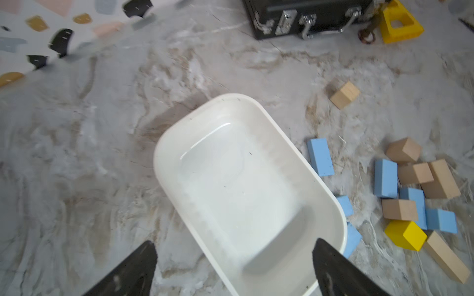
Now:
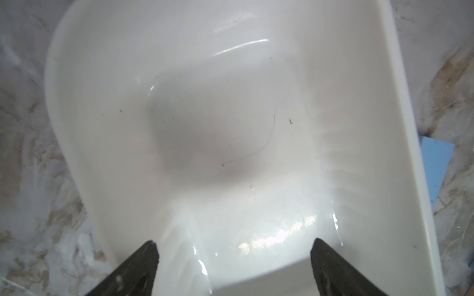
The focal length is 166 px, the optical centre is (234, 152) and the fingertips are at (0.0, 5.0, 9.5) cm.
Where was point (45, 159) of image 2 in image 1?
[124, 220]
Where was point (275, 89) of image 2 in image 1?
[239, 142]
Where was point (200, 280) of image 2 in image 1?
[233, 262]
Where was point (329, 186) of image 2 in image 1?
[282, 177]
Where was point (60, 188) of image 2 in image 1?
[135, 235]
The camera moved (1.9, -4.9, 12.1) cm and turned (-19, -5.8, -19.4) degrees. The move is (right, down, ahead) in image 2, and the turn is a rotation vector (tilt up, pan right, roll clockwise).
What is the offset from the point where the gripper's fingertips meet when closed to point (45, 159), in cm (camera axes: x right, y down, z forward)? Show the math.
In image 1: (124, 220)
Lens distortion: small
Without the rotation = (124, 220) rotated by (19, 5.8, 19.4) degrees = (145, 127)
Shift in x = 145 - 45 = 100 px
Pixels from centre = 145 - 234 = -89 px
Depth = (focal length · move right - pixels from centre · move ahead) / shift = (166 · 1.9 - (-89) · 12.1) / 100 = (315.4 - (-1076.9)) / 100 = 1392.3 / 100 = 13.9 cm
Right of the camera = (x - centre x) · depth / focal length = (45 - 234) · 13.9 / 166 = -15.8 cm
Down from the camera = (y - centre y) · depth / focal length = (159 - 152) · 13.9 / 166 = 0.6 cm
Offset = (right, down, depth) - fingertips = (-15.8, 0.6, 13.9) - (0.0, 5.0, 9.5) = (-15.8, -4.4, 4.4) cm
Between the fingers? no
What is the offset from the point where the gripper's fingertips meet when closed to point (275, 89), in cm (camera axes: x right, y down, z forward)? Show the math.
In image 1: (239, 142)
Lens distortion: small
Without the rotation = (239, 142) rotated by (19, 5.8, 19.4) degrees = (270, 90)
Shift in x = 270 - 275 = -5 px, too small to triangulate
Depth ≈ 13.9 cm
Right of the camera ≈ 3.4 cm
Down from the camera ≈ -4.9 cm
Offset = (right, down, depth) - fingertips = (3.4, -4.9, 13.9) - (0.0, 5.0, 9.5) = (3.4, -9.9, 4.4) cm
Between the fingers? no
